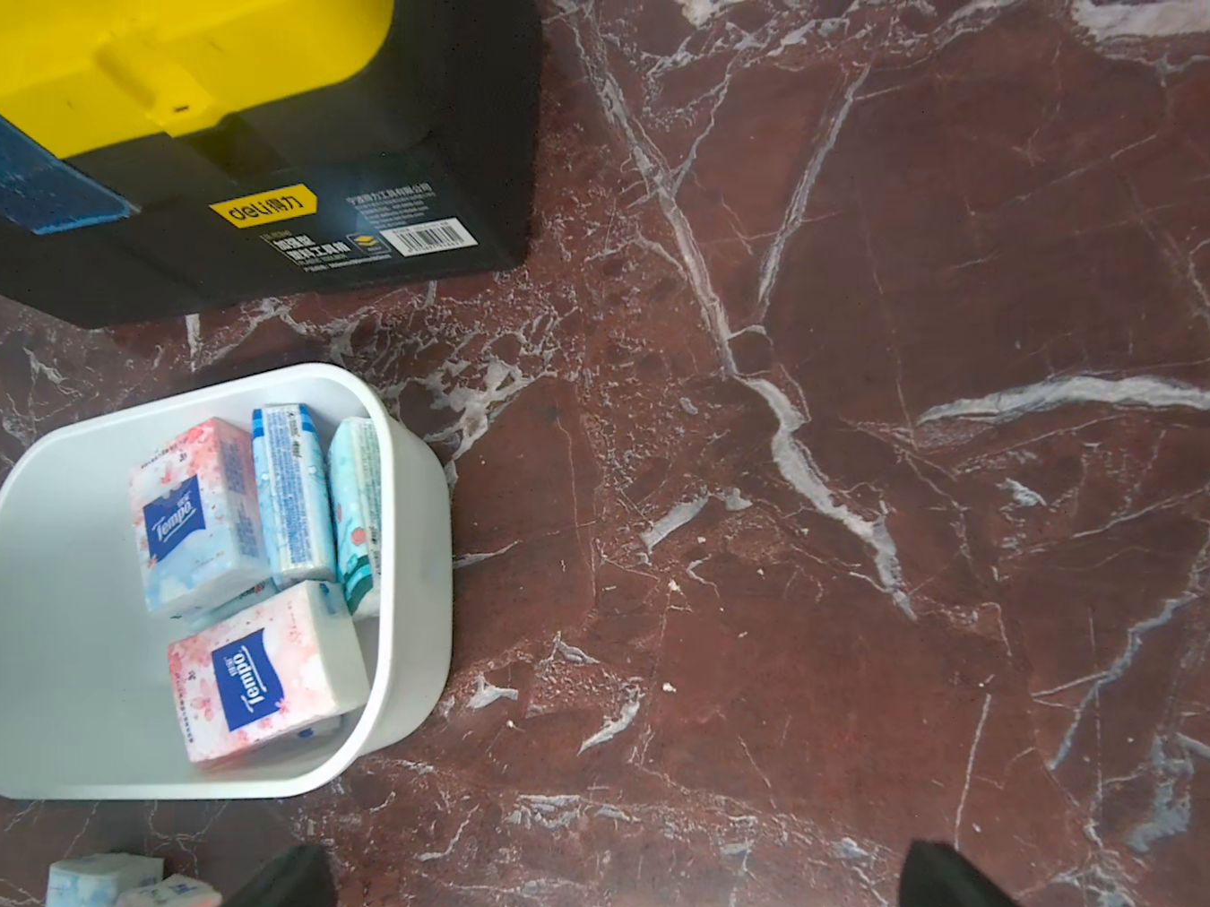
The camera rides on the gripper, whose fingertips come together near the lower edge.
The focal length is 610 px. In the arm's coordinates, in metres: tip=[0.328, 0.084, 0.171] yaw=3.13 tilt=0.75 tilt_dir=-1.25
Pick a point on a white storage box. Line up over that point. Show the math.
White storage box: at (68, 692)
Where the gripper would land: (732, 761)
Offset right in the image ~ -0.349 m
Offset up in the image ~ 0.022 m
Image right, in the arm's axes = (cos(yaw), sin(yaw)) = (cos(3.13), sin(3.13)) = (-1.000, 0.012)
Image up, in the arm's axes = (-sin(yaw), cos(yaw)) = (-0.012, -1.000)
Move = offset right * image right + offset up * image up = -0.349 * (-1.000, 0.012) + 0.022 * (-0.012, -1.000) = (0.349, -0.026) m
Target = tip + move = (0.328, 0.084) + (0.349, -0.026) = (0.677, 0.058) m
Distance to move = sqrt(0.349**2 + (-0.026)**2) = 0.350 m
Lined up to begin with (within 0.02 m)? 0.350 >= 0.02, so no
